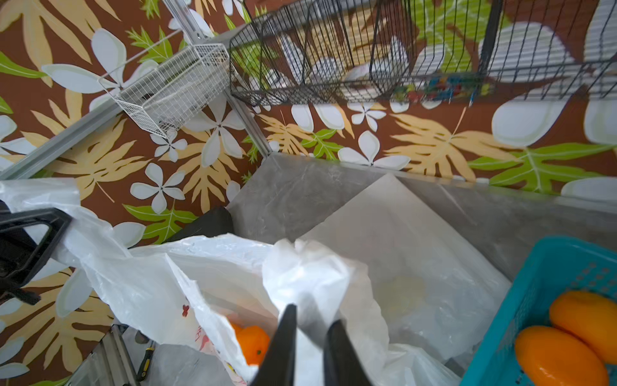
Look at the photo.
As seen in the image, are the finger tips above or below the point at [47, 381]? Above
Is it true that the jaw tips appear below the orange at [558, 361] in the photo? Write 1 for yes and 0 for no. 0
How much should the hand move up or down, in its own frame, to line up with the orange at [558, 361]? Down: 7.4 inches
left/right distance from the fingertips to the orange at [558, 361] Right: 11.4 inches
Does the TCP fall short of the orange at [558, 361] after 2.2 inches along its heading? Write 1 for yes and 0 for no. 1
